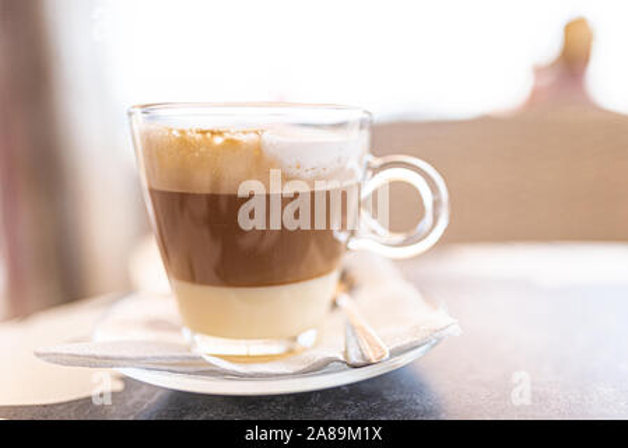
Judging from the image, the cup rim at [242, 108] is about 3.0 inches long.
The real width of the glass cup at [269, 213] is roughly 3.8 inches.
